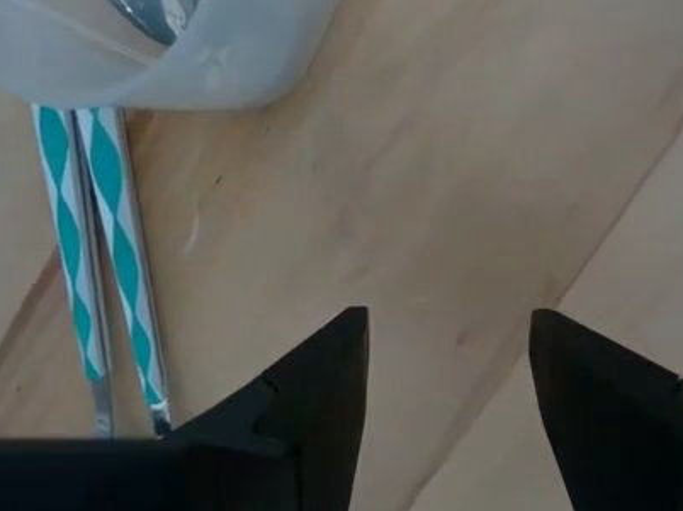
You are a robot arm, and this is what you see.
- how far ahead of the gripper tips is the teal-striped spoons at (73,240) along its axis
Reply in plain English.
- Roughly 0.057 m.
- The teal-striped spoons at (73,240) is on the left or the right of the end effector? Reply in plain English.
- left
